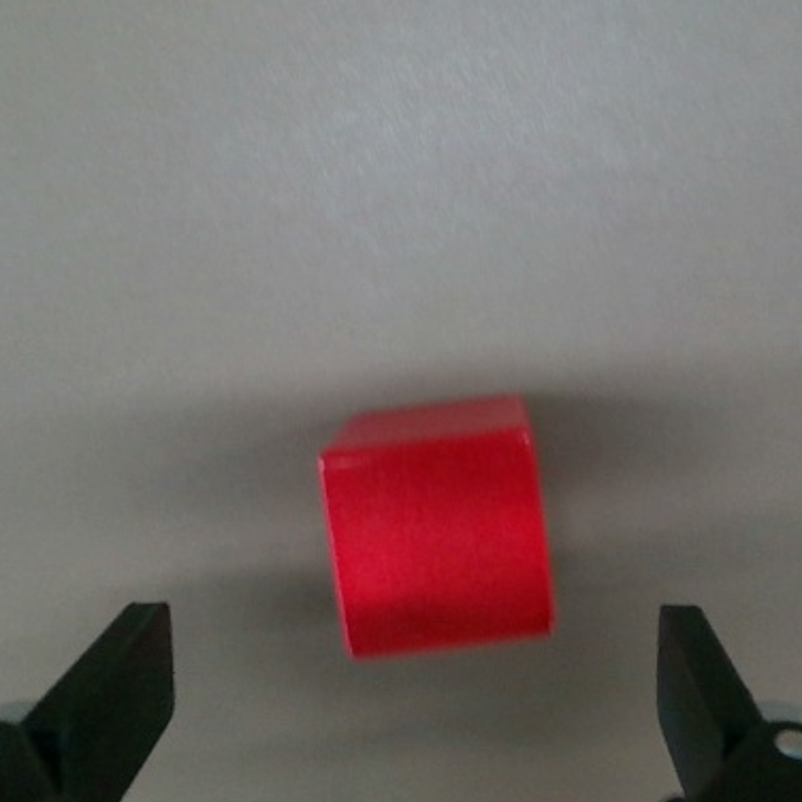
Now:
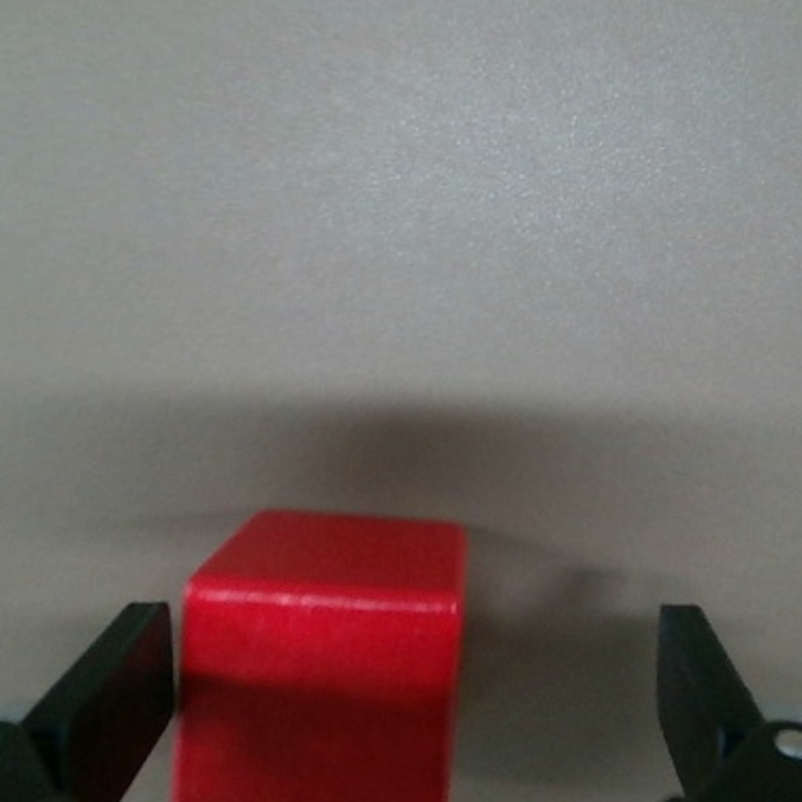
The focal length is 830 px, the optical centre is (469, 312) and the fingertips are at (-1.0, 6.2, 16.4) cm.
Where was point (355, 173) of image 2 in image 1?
[373, 128]
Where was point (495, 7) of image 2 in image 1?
out of view
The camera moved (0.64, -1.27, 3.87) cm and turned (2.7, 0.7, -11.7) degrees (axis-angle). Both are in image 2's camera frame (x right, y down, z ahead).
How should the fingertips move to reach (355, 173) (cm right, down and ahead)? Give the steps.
Match in image 1: (373, 128)
Lens distortion: small
Without the rotation = (373, 128) rotated by (-2.7, -0.7, 11.7) degrees = (399, 152)
Shift in x = 399 - 355 = 44 px
Pixels from centre = 399 - 469 = -70 px
Depth = (focal length * move right - pixels from centre * move ahead) / shift = (830 * 0.64 - (-70) * 3.87) / 44 = (531.2 - (-270.9)) / 44 = 802.1 / 44 = 18.2 cm
Right of the camera = (x - centre x) * depth / focal length = (355 - 469) * 18.2 / 830 = -2.5 cm
Down from the camera = (y - centre y) * depth / focal length = (173 - 312) * 18.2 / 830 = -3.0 cm
Offset = (right, down, depth) - fingertips = (-2.5, -3.0, 18.2) - (-1.0, 6.2, 16.4) = (-1.5, -9.2, 1.8) cm
Between the fingers? no
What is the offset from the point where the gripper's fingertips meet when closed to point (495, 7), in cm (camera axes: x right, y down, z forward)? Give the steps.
Match in image 1: out of view, so can't triangulate
Depth by eye ~ 18.5 cm
Right of the camera = (x - centre x) * depth / focal length = (495 - 469) * 18.5 / 830 = 0.6 cm
Down from the camera = (y - centre y) * depth / focal length = (7 - 312) * 18.5 / 830 = -6.8 cm
Offset = (right, down, depth) - fingertips = (0.6, -6.8, 18.5) - (-1.0, 6.2, 16.4) = (1.6, -13.0, 2.1) cm
Between the fingers? no
